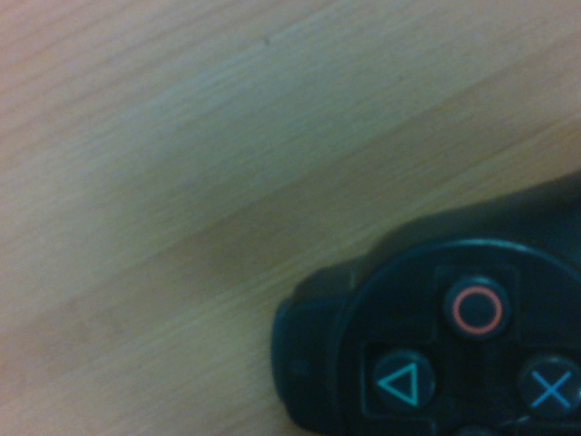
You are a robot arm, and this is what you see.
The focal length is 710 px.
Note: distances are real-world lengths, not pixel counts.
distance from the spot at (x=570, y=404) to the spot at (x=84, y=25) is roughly 10.8 cm
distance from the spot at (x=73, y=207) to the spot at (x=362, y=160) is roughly 5.8 cm
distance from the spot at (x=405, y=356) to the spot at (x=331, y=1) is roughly 7.0 cm
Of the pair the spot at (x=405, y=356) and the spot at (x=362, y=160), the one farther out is the spot at (x=362, y=160).
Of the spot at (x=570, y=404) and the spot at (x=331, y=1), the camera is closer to the spot at (x=570, y=404).
